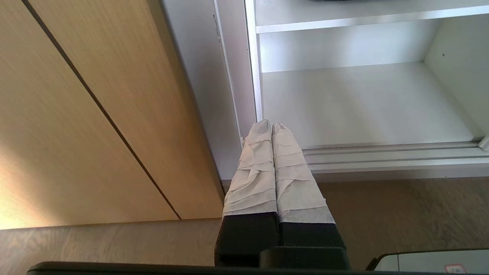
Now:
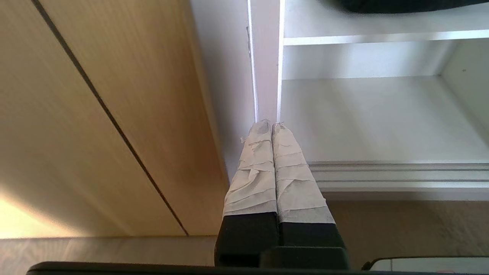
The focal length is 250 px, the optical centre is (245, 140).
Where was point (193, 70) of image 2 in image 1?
[163, 55]
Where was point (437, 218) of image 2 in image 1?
[418, 195]
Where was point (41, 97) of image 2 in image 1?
[31, 86]
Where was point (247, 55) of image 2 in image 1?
[219, 43]
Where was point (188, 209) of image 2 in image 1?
[177, 191]
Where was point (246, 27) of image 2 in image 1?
[213, 15]
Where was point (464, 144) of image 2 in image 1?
[444, 124]
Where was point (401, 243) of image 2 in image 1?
[383, 219]
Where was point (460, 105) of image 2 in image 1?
[441, 88]
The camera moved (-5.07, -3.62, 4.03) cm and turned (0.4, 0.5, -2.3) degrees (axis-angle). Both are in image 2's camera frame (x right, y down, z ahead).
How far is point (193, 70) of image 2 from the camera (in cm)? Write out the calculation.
Match in image 1: (163, 55)
Lens distortion: small
With the camera's turn undone = (163, 55) rotated by (-0.4, -0.5, 2.3) degrees = (164, 53)
Disparity in x = 164 - 193 = -29 px
Pixels from centre = 164 - 245 = -81 px
Depth = (focal length × move right - pixels from centre × move ahead) / disparity = (250 × (-5.07) - (-81) × 4.03) / (-29) = (-1267.5 - (-326.43)) / (-29) = -941.07 / (-29) = 32.5 cm
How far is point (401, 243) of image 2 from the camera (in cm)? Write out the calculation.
Match in image 1: (383, 219)
Lens distortion: small
With the camera's turn undone = (383, 219) rotated by (-0.4, -0.5, 2.3) degrees = (377, 226)
Disparity in x = 377 - 401 = -24 px
Pixels from centre = 377 - 245 = 132 px
Depth = (focal length × move right - pixels from centre × move ahead) / disparity = (250 × (-5.07) - 132 × 4.03) / (-24) = (-1267.5 - 531.96) / (-24) = -1799.46 / (-24) = 75.0 cm
